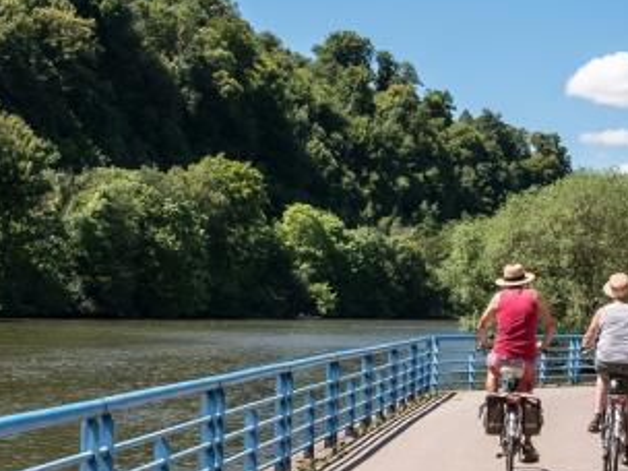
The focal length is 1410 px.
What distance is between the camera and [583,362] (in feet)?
124

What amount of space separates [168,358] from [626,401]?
124ft

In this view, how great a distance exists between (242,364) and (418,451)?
31155mm

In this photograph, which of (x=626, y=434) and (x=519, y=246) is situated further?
(x=519, y=246)

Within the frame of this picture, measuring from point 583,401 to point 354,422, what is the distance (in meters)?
9.57

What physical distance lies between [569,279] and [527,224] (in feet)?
8.72

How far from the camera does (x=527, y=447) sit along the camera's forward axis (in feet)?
44.6

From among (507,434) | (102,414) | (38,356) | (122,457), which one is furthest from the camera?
(38,356)

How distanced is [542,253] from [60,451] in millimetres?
34572

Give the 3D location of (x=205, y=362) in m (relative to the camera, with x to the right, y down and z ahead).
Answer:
(-3.69, 4.33, 47.94)

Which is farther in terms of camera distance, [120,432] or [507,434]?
[120,432]

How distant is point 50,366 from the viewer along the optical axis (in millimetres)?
42957

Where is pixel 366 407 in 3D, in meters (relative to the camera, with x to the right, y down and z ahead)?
(0.73, 2.40, 19.66)

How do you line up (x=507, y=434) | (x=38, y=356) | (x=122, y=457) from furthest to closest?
(x=38, y=356) → (x=122, y=457) → (x=507, y=434)

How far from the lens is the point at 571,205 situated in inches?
2167

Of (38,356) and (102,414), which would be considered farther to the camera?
(38,356)

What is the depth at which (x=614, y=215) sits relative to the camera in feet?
178

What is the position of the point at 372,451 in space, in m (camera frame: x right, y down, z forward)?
(0.69, 2.54, 16.62)

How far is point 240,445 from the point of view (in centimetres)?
2601

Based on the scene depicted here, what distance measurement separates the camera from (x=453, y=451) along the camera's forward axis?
16.6 meters

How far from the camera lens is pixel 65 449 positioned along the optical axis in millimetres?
22681

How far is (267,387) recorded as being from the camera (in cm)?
3619

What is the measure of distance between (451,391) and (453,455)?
13469 mm
